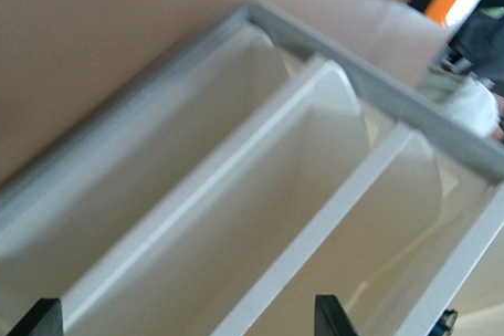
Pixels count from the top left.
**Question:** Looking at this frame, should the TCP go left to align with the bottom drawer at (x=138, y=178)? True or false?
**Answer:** True

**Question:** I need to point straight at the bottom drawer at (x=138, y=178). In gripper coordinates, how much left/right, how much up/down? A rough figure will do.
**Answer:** It's 4 cm left and 3 cm up.

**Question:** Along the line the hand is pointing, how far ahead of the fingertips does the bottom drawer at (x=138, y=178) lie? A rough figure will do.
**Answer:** Roughly 13 cm ahead of the tips.

